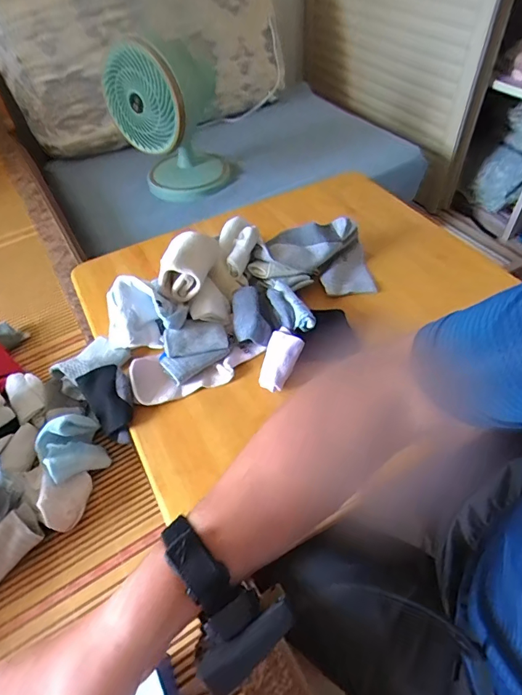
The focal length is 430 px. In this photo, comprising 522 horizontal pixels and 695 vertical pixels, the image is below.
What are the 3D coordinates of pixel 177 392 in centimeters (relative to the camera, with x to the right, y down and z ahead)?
(-10.6, 5.7, 54.7)

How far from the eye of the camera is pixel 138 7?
1132 millimetres

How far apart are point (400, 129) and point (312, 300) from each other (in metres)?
1.02

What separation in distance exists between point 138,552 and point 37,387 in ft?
0.88

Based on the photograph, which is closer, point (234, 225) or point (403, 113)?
point (234, 225)

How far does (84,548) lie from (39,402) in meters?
0.20

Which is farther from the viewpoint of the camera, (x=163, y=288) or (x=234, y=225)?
(x=234, y=225)

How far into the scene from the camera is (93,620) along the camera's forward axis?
0.854ft

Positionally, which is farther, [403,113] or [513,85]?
[403,113]

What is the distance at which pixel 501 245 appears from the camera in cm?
131.6

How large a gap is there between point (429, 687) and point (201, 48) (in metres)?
1.37

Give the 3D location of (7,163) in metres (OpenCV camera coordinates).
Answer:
(-0.621, -0.451, 1.056)

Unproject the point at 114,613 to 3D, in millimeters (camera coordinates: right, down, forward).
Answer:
(-89, 161, 260)

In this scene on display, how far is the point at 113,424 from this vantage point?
518mm

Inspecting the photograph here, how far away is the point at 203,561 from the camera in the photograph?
26.8 centimetres

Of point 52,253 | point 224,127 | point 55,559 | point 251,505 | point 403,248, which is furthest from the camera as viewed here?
point 224,127

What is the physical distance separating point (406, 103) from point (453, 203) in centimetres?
33.4

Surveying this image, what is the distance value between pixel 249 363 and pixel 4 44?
44.26 inches

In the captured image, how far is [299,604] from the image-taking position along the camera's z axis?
45.0cm

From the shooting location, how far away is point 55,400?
569 mm

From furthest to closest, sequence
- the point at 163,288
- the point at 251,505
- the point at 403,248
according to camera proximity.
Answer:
the point at 403,248
the point at 163,288
the point at 251,505

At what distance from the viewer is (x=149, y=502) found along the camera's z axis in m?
0.50

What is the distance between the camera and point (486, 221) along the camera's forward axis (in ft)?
4.50
